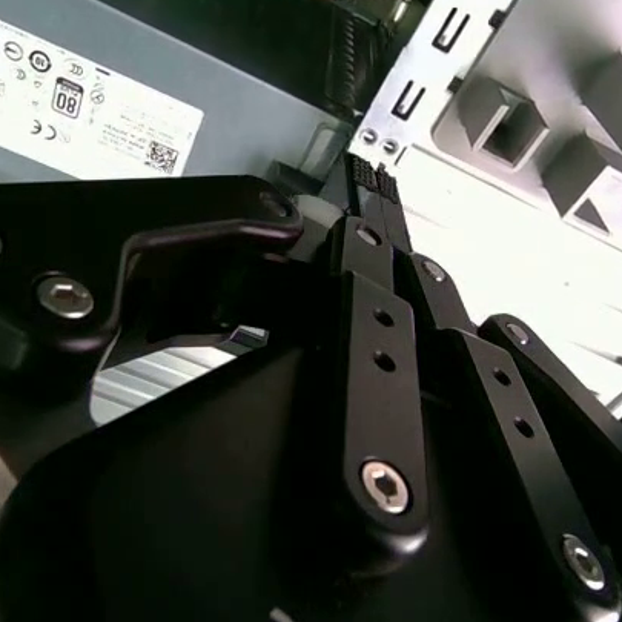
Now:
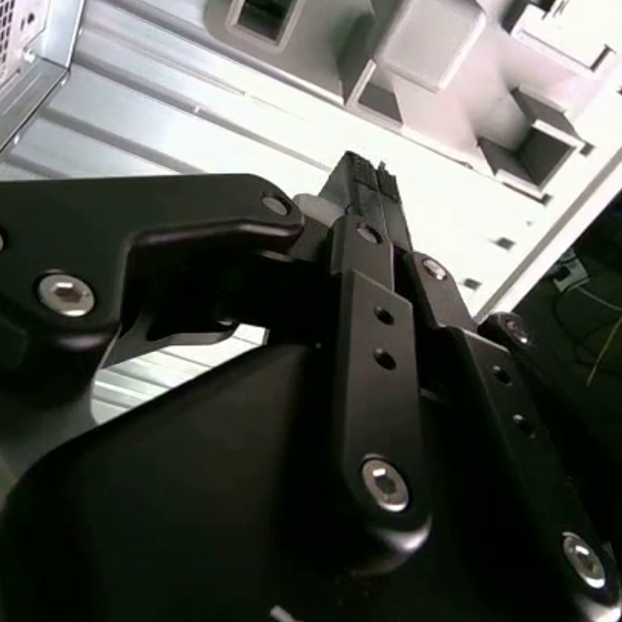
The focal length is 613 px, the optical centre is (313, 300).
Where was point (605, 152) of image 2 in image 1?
out of view
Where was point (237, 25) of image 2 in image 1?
[481, 149]
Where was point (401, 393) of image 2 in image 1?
on the gripper
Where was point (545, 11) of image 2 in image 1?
out of view
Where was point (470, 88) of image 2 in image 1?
out of view
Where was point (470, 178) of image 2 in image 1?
out of view
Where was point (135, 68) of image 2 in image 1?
hidden
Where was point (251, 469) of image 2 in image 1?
on the gripper
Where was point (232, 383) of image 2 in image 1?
on the gripper
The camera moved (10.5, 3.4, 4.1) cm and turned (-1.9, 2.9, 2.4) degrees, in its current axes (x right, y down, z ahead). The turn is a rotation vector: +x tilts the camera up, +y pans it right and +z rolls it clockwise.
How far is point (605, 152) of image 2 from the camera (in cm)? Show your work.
Same point in image 1: out of view, so can't triangulate
Depth: about 37.7 cm
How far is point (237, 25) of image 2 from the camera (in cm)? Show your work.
Same point in image 1: (481, 149)
Lens distortion: small
Corrected for the turn = (481, 149) rotated by (1.9, -2.9, -2.4) degrees = (443, 123)
Parallax in x = 443 - 237 = 206 px
Pixels from centre = 443 - 313 = 130 px
Depth = (focal length * move right - pixels from centre * move ahead) / parallax = (613 * 10.5 - 130 * 4.1) / 206 = (6436.5 - 533) / 206 = 5903.5 / 206 = 28.7 cm
